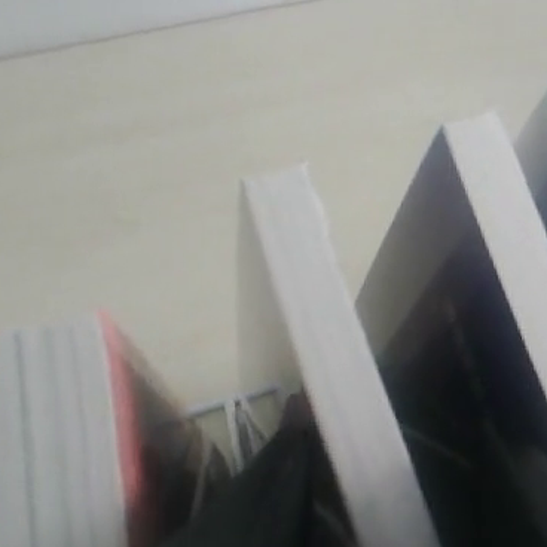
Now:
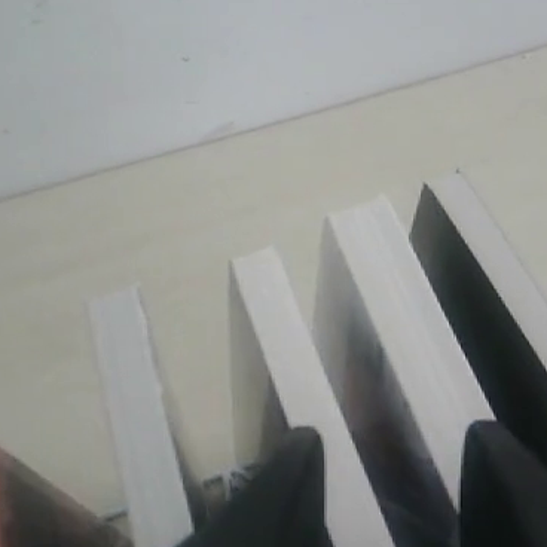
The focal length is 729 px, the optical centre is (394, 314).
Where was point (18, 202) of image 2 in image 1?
[73, 49]
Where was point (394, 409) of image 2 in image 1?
out of view
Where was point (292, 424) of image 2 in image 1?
[522, 343]
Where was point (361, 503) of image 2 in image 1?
out of view
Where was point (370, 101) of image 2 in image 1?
out of view
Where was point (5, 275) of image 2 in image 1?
[58, 132]
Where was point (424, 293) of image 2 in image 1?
out of view
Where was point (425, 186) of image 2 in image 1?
out of view
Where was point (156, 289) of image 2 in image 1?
[227, 165]
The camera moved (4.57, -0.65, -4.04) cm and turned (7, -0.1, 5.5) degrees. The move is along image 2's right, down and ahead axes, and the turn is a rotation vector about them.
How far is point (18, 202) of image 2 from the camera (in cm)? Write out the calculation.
Same point in image 1: (73, 49)
Lens distortion: small
Without the rotation = (73, 49) rotated by (-7, 0.1, -5.5) degrees = (66, 176)
Disparity in x = 66 − 18 = 48 px
Pixels from centre = 66 − 394 = -328 px
Depth = (focal length × move right − pixels from centre × move ahead) / disparity = (729 × 4.57 − (-328) × (-4.04)) / 48 = (3331.53 − 1325.12) / 48 = 2006.41 / 48 = 41.8 cm
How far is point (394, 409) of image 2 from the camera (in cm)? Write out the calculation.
Same point in image 1: out of view, so can't triangulate
Depth by eye ≈ 17.5 cm
